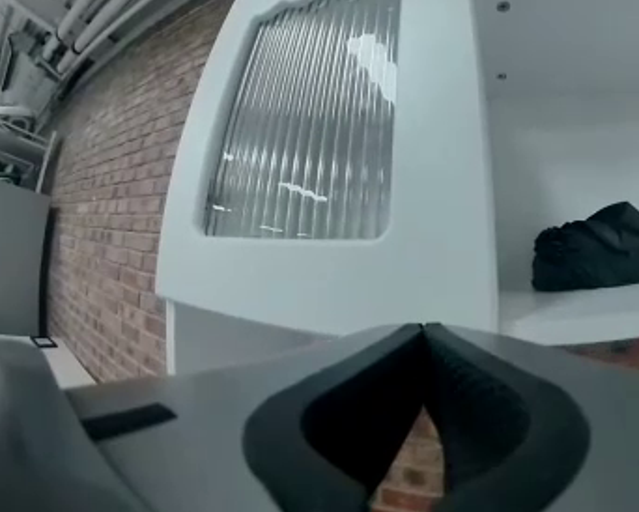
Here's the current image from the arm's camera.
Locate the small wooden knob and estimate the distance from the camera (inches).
Not visible.
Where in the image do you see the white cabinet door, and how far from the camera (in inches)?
x=318, y=116, 8.3 inches
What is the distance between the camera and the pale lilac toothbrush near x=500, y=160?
No pale lilac toothbrush in this image.
